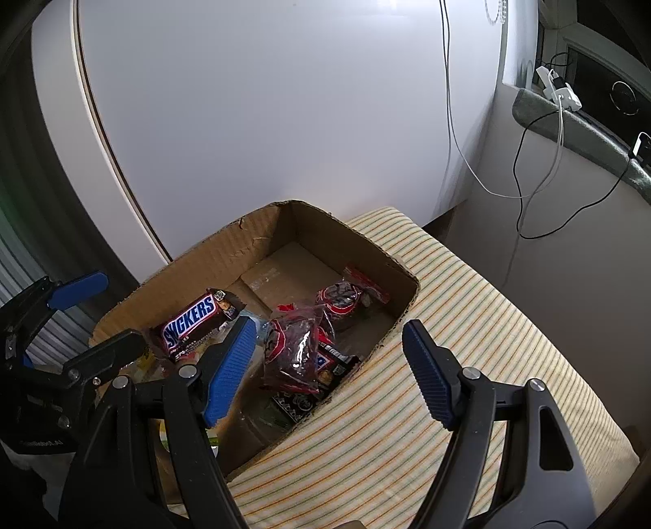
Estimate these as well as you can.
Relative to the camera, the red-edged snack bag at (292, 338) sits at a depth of 15 centimetres.
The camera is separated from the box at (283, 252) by 28 centimetres.
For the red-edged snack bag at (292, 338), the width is 3 centimetres.
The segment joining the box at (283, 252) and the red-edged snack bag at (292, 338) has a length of 14 centimetres.
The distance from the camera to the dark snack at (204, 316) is 16 centimetres.
